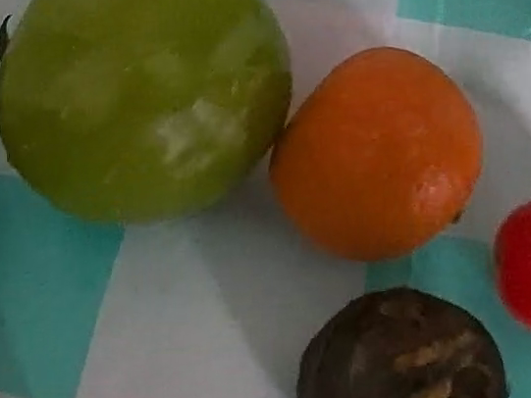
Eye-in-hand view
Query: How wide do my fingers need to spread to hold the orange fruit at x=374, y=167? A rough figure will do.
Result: 0.04 m
